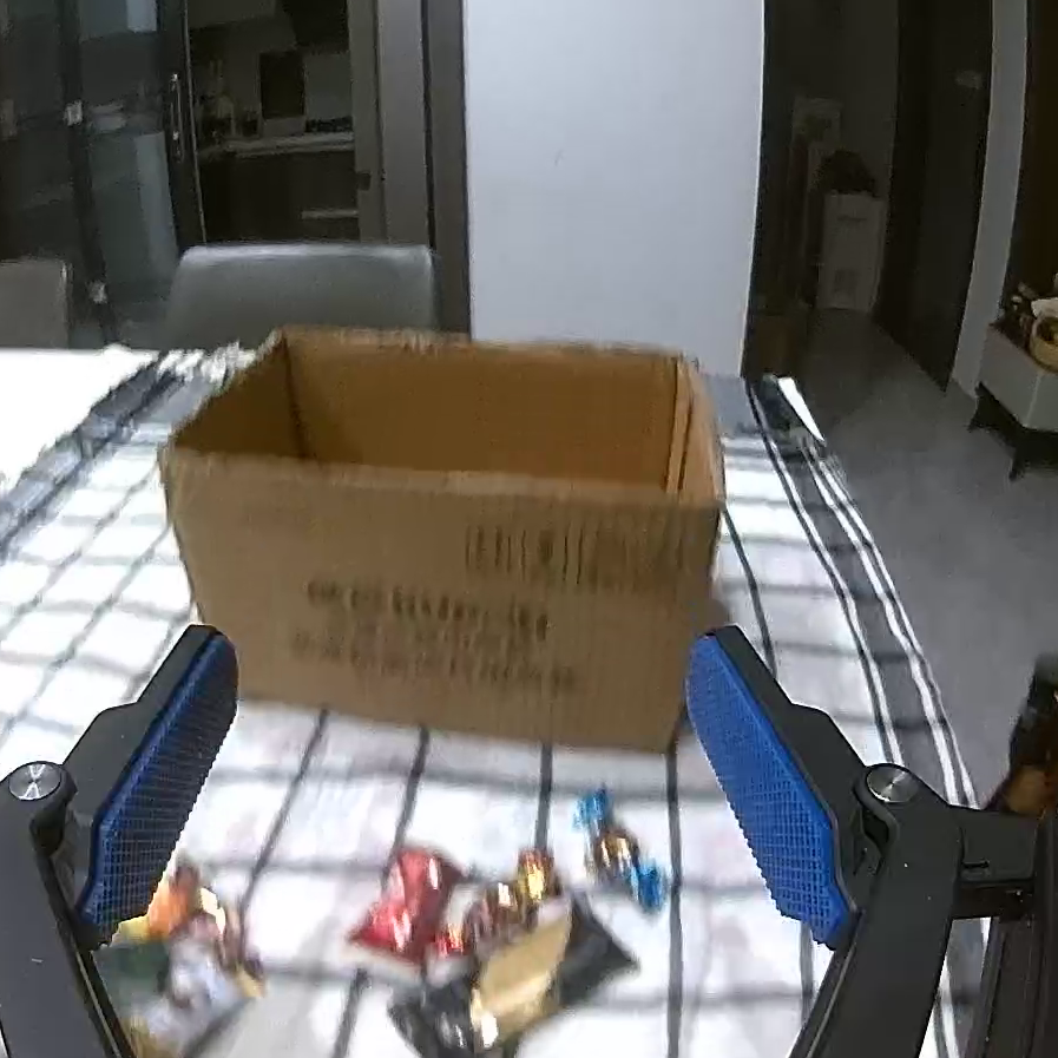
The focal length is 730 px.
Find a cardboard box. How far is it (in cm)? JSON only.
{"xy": [422, 529], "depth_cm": 27.3}
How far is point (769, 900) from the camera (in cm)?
23.9
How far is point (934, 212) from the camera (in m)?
2.48
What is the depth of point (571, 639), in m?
0.28
